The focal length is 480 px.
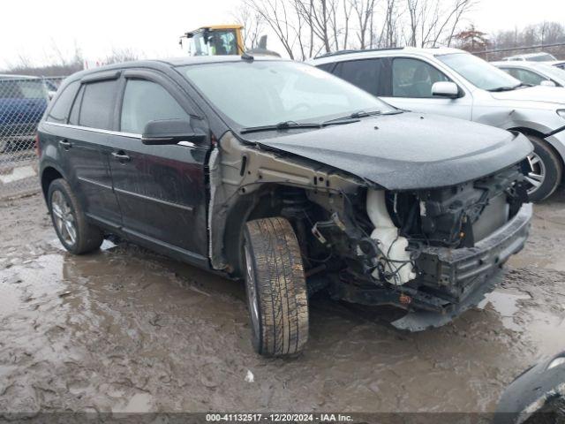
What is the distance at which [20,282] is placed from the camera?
4.39 meters

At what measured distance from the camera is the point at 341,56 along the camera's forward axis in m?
6.88

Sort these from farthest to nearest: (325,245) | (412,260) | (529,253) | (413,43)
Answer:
(413,43) → (529,253) → (325,245) → (412,260)

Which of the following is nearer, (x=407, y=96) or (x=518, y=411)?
(x=518, y=411)

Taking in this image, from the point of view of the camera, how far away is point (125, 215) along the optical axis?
3891 mm

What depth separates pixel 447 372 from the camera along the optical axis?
266 centimetres

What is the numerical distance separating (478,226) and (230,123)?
1.56 m

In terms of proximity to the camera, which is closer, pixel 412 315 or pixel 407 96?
pixel 412 315

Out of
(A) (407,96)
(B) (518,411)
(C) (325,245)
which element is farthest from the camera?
(A) (407,96)

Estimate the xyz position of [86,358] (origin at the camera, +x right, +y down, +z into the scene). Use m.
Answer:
(-1.23, 0.92, 3.05)

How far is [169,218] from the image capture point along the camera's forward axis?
3414 millimetres

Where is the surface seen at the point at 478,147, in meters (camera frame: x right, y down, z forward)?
(1.08, -0.35, 2.65)

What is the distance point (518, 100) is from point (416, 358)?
3.88 metres

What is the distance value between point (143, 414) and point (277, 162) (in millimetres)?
1487

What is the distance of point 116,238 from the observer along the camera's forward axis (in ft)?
17.6

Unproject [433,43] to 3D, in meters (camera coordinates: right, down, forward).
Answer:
(6.57, -7.34, 21.16)

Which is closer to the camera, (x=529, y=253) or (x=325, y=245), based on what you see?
(x=325, y=245)

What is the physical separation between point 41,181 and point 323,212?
3.52 metres

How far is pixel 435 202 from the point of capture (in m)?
2.35

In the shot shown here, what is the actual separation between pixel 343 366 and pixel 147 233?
5.96 feet

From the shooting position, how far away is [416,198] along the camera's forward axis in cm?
245

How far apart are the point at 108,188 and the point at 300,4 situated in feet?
56.1

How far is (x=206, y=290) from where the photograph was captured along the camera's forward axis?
3904 millimetres
